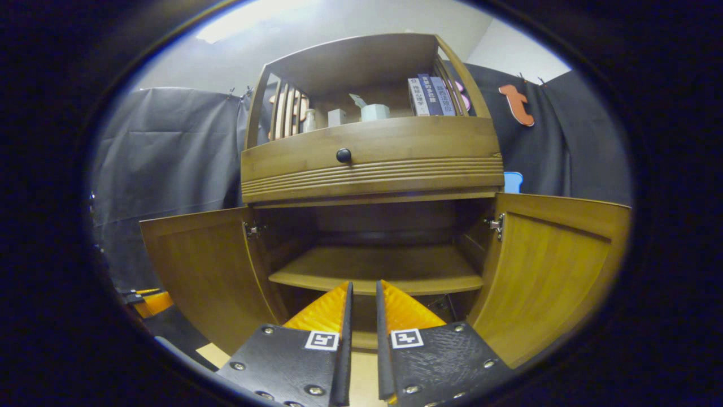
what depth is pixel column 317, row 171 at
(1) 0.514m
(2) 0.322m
2
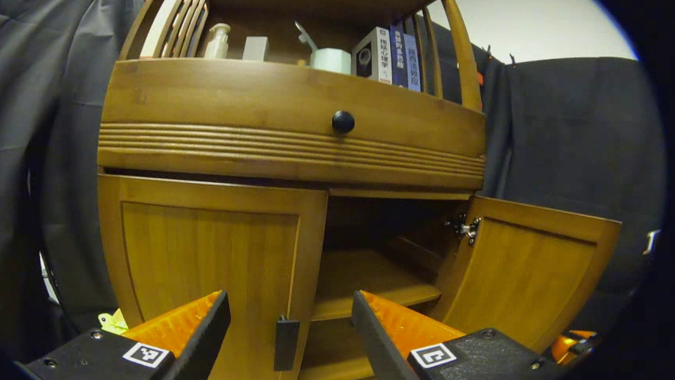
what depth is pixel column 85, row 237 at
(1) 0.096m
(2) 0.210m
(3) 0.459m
3
